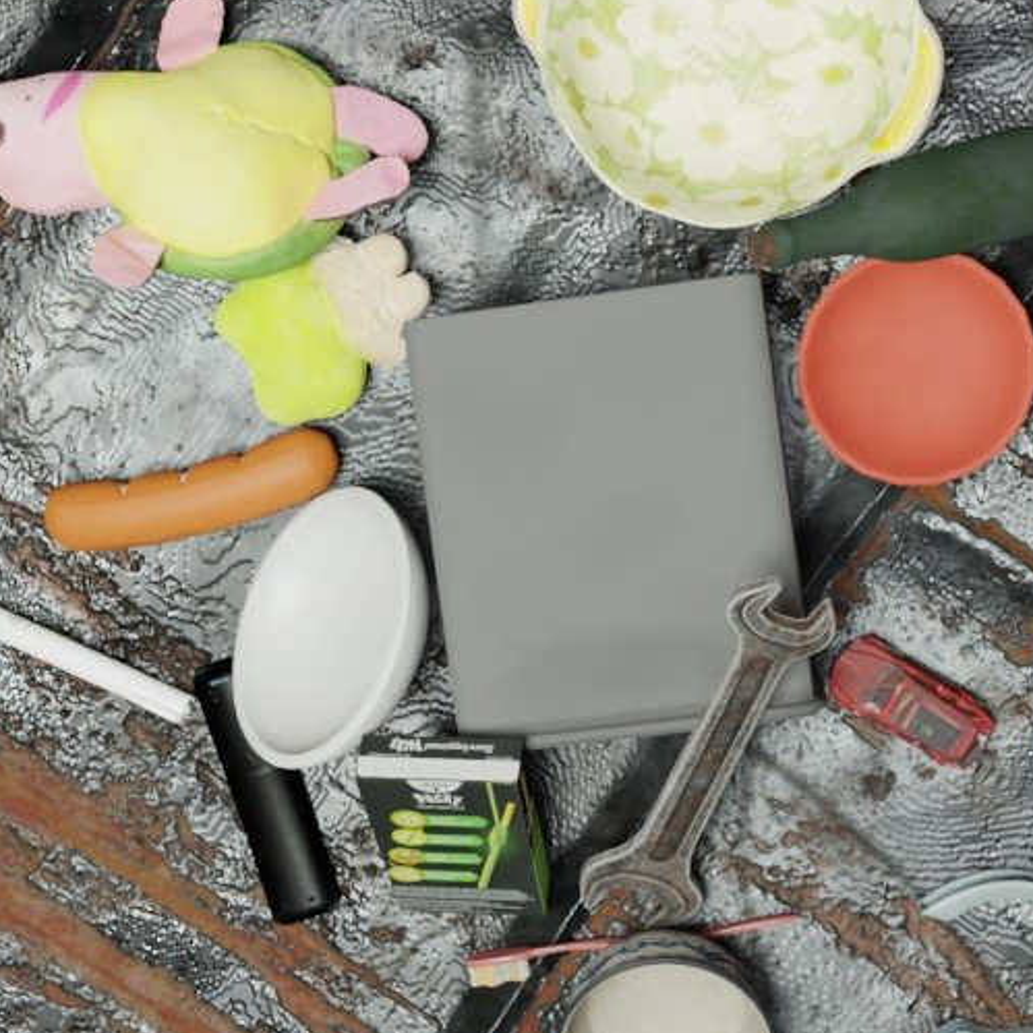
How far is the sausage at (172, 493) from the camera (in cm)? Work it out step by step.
Edge pixels: (46, 530), (338, 457)
True size ~ 16.3 cm
Size in pixels = sqrt((338 - 46)**2 + (530 - 457)**2) = 301 px
Focal length ~ 1900 px
Distance = focal length * true size / size in pixels = 1900 * 16.3 / 301 = 102.9 cm
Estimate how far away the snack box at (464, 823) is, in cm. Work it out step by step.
Edge pixels: (369, 822), (542, 823)
True size ~ 8.9 cm
Size in pixels = sqrt((542 - 369)**2 + (823 - 822)**2) = 173 px
Distance = focal length * true size / size in pixels = 1900 * 8.9 / 173 = 97.7 cm
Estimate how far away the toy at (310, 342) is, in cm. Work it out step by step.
Edge pixels: (252, 384), (430, 286)
True size ~ 10.8 cm
Size in pixels = sqrt((430 - 252)**2 + (384 - 286)**2) = 203 px
Distance = focal length * true size / size in pixels = 1900 * 10.8 / 203 = 101.1 cm
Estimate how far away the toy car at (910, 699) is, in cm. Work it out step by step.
Edge pixels: (836, 657), (981, 745)
True size ~ 9.0 cm
Size in pixels = sqrt((981 - 836)**2 + (745 - 657)**2) = 170 px
Distance = focal length * true size / size in pixels = 1900 * 9.0 / 170 = 100.6 cm
